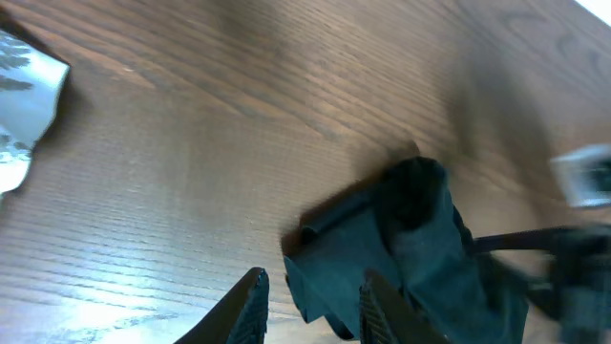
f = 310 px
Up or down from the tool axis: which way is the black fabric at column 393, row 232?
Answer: down
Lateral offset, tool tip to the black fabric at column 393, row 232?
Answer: right: 0.079 meters
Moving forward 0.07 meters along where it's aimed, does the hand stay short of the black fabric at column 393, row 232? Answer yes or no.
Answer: yes
